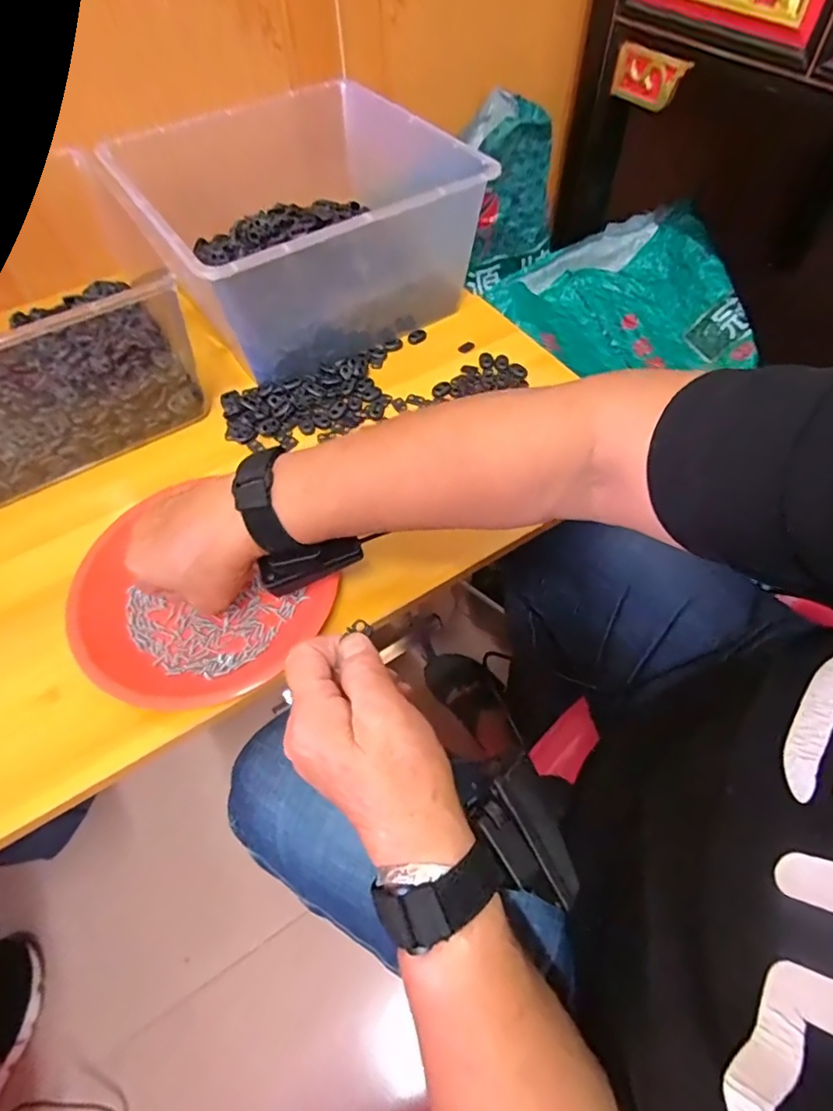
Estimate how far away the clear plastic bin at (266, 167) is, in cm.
57.7
